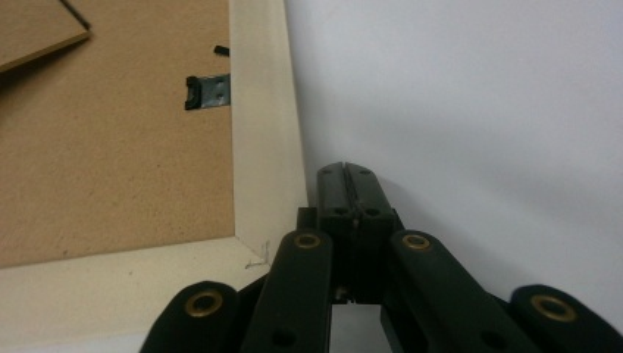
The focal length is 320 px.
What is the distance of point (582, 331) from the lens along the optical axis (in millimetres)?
51

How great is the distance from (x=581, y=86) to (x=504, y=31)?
0.039m

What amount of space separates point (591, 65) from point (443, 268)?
13.0cm

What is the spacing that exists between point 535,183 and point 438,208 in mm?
37

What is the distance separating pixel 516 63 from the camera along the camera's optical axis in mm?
135

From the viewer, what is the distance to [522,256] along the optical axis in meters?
0.106

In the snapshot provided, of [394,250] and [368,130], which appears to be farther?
[368,130]

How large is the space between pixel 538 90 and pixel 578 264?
6.9 centimetres

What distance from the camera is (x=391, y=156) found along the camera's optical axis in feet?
0.408

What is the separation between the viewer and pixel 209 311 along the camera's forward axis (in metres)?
0.056

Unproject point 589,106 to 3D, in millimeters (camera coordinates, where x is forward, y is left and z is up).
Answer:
(125, -110, 27)

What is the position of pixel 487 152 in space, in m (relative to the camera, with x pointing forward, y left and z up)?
(0.121, -0.067, 0.009)

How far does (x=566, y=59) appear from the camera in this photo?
0.439ft

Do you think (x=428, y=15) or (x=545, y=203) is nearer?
(x=545, y=203)

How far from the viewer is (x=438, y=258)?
6.6cm

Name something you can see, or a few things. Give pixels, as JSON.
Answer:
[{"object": "small metal hanger clip", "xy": [207, 91]}]

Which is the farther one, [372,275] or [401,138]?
[401,138]

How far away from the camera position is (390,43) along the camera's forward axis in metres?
0.144
